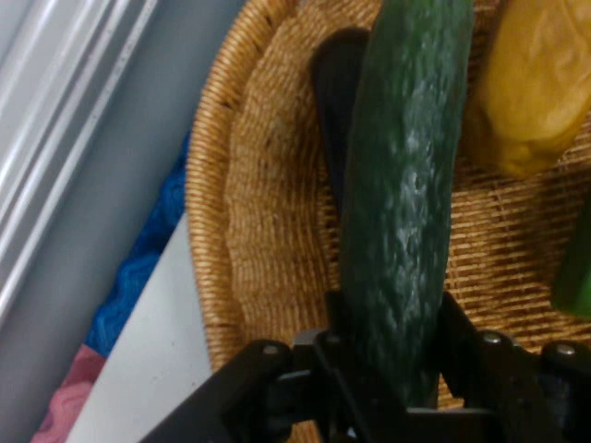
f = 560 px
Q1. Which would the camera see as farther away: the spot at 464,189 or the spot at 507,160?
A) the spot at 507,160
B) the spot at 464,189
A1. B)

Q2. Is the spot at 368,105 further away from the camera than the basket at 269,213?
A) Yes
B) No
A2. B)

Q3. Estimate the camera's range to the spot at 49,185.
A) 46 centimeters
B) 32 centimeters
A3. A)

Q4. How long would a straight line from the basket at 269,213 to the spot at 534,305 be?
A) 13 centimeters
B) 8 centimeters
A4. A)

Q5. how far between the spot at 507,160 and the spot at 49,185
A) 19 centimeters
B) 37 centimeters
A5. B)

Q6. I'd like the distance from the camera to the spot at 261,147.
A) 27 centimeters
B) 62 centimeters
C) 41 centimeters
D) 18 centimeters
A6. A)

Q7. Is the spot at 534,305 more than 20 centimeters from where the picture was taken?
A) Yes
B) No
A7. A)

